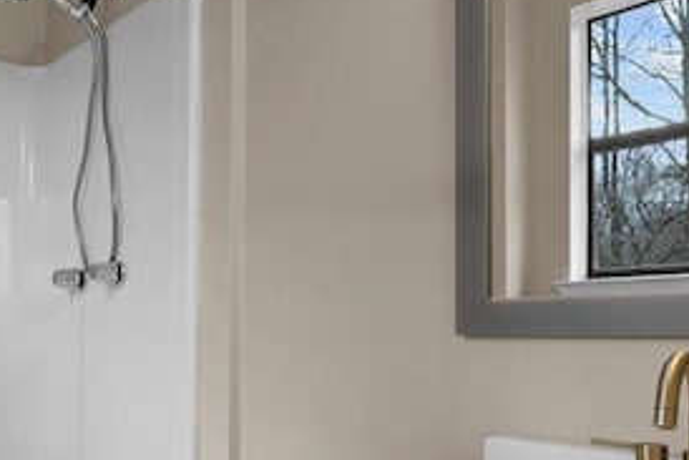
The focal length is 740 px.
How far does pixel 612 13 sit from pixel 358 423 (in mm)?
717

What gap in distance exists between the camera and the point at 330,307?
1352 mm

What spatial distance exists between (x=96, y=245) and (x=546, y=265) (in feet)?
3.97

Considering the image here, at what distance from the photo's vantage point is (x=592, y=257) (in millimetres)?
1070

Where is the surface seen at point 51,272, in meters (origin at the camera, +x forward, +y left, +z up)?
(2.03, 0.84, -0.12)

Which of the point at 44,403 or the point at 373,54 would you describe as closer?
the point at 373,54

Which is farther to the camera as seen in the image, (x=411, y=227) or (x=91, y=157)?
(x=91, y=157)

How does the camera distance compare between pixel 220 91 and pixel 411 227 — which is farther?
pixel 220 91

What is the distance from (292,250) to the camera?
4.71ft

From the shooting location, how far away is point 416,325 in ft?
4.01

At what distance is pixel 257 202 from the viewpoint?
1.52 meters

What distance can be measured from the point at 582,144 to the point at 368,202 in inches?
14.1

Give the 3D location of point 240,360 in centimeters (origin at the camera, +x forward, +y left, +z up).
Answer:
(150, 22, -27)

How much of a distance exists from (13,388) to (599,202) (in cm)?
162

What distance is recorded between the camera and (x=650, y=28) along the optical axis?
3.53 ft

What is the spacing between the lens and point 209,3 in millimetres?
1650

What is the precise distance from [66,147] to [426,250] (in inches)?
48.5

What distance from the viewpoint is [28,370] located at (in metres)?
1.97

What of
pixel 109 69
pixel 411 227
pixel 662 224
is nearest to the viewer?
pixel 662 224

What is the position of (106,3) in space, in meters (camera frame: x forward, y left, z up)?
(1.97, 0.63, 0.58)

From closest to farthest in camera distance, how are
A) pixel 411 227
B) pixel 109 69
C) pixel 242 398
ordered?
pixel 411 227, pixel 242 398, pixel 109 69

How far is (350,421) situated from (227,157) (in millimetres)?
616

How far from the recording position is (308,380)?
1371 mm
